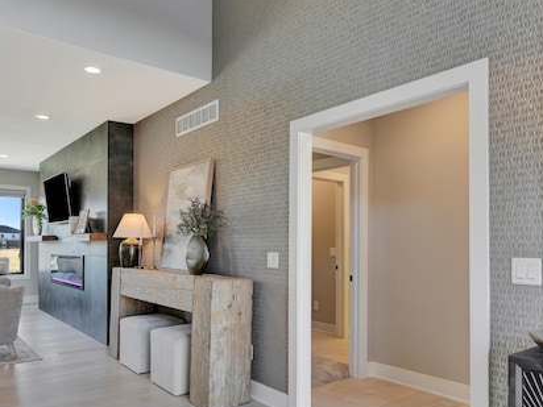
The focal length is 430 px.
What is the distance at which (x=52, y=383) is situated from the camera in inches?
141

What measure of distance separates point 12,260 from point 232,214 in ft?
22.1

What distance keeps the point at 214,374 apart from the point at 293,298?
805 millimetres

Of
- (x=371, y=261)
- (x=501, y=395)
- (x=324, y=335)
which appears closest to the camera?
(x=501, y=395)

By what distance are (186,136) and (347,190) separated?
2.38 m

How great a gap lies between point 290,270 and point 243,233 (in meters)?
0.68

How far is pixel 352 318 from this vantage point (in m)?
3.91

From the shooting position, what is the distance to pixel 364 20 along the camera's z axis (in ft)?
9.09

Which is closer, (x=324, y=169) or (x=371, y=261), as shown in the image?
(x=371, y=261)

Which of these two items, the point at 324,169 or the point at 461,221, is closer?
the point at 461,221

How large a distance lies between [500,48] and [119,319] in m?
4.06

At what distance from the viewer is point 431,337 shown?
11.6 feet

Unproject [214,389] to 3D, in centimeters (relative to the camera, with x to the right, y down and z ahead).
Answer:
(-42, 135, 303)

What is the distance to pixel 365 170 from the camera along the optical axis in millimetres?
4014

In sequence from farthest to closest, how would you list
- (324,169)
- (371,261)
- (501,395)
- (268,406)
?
(324,169), (371,261), (268,406), (501,395)

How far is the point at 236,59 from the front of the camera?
3.86m

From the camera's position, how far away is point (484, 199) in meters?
2.06

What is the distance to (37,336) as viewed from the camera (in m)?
5.41

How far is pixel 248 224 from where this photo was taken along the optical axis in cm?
355

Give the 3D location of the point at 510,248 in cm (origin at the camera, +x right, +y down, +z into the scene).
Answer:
(109, 21, 197)

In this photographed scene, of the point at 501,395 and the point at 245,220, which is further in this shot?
the point at 245,220

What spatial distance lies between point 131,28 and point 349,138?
205 cm

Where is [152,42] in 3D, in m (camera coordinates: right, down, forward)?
(-1.00, -1.34, 3.71)
